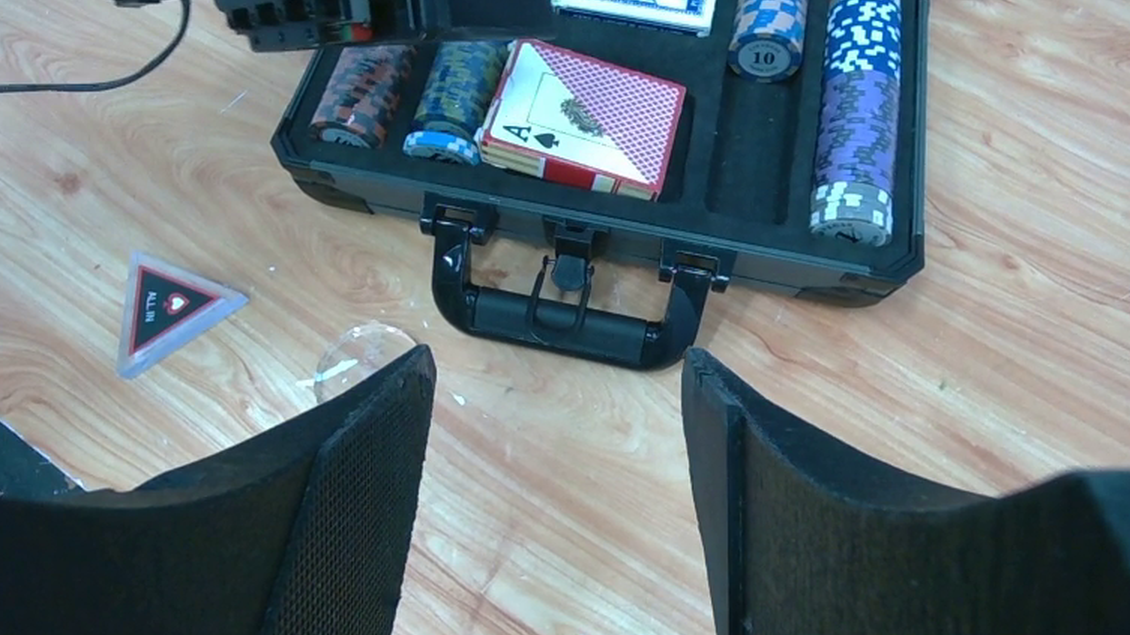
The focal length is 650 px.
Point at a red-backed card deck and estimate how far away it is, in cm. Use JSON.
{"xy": [575, 131], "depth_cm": 32.2}
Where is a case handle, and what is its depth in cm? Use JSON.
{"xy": [580, 331], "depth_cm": 32.6}
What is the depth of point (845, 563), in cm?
5.6
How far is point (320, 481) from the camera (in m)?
0.08
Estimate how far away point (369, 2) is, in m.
0.21
